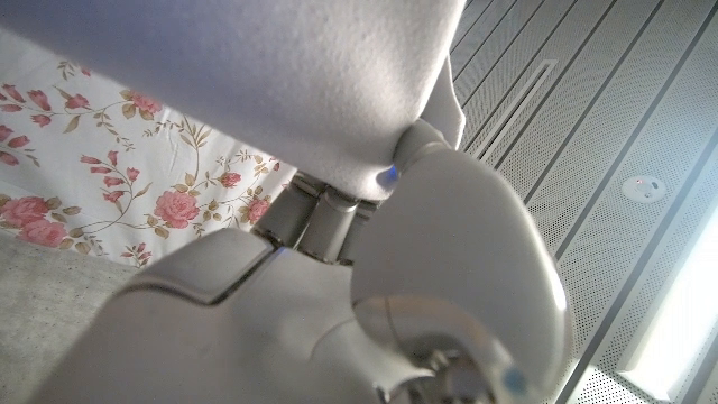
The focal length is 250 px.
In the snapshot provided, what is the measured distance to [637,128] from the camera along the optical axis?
1042 mm

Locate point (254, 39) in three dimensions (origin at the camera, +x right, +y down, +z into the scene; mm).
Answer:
(-27, -38, 61)

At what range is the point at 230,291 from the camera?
0.062 meters

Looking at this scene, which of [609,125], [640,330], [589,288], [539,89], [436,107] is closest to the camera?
[436,107]

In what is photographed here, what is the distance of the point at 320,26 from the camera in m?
0.064

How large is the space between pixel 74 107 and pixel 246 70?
571 millimetres

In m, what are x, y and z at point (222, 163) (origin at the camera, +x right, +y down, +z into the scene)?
(-0.319, -0.100, 0.565)

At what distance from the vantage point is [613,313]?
812 mm

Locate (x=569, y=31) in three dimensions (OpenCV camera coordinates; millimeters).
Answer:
(1193, -957, 1444)

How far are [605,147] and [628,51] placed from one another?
0.564m

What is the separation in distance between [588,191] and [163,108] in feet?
4.627

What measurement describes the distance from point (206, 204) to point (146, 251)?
0.507 ft

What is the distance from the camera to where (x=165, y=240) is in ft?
1.860

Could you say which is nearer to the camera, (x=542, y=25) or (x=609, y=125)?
(x=609, y=125)

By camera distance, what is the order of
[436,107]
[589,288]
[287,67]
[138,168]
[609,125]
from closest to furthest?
[287,67] < [436,107] < [138,168] < [589,288] < [609,125]

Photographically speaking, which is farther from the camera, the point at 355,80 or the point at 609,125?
the point at 609,125

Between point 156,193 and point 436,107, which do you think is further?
point 156,193

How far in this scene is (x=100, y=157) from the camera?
0.449m

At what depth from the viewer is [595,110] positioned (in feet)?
3.811

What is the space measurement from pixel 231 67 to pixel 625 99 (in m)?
1.669

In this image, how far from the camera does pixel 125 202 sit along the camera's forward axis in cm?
49.6

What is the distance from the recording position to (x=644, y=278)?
0.817 metres

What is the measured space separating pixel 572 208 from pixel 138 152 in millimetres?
1393
